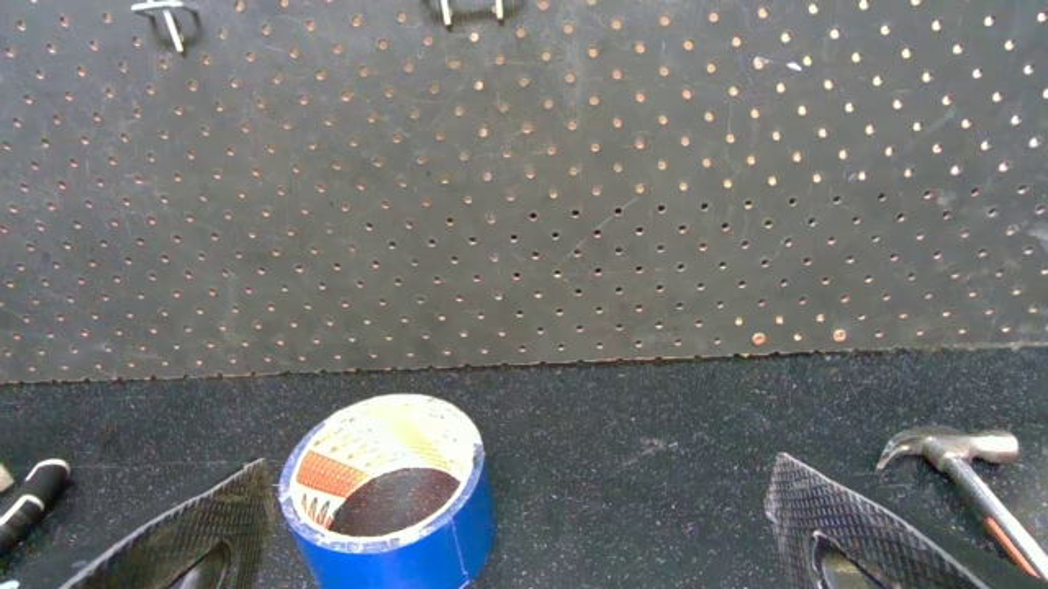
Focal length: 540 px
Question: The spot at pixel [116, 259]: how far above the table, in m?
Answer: approx. 0.096 m

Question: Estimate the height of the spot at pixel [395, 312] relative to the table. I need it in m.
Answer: approx. 0.045 m

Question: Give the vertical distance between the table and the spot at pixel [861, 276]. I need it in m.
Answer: approx. 0.058 m

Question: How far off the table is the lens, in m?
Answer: approx. 0.231 m

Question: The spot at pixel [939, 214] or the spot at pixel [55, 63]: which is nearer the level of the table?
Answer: the spot at pixel [939, 214]

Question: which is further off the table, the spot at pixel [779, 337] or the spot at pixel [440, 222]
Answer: the spot at pixel [440, 222]

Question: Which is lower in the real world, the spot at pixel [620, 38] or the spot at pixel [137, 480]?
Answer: the spot at pixel [137, 480]

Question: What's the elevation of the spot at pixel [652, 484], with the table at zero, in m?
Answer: approx. 0.000 m

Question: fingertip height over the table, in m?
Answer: approx. 0.155 m

